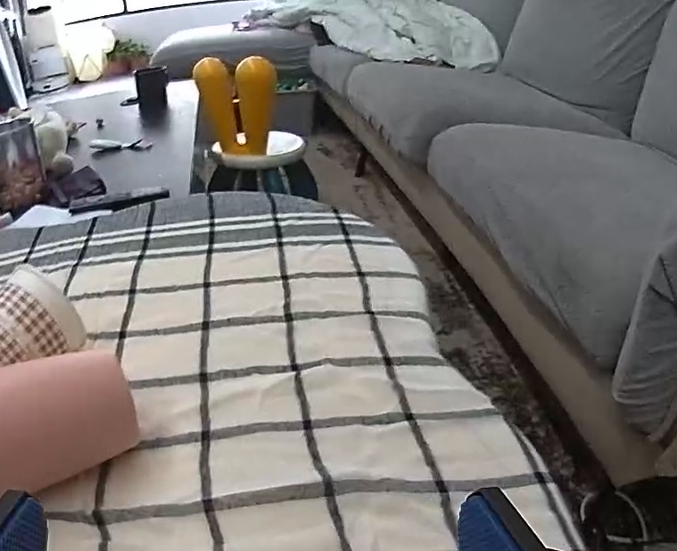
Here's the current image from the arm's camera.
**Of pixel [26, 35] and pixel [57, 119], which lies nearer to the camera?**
Pixel [57, 119] is nearer the lens.

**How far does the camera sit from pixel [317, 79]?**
Estimated at 7.7 ft.

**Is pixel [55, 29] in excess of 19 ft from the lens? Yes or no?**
No

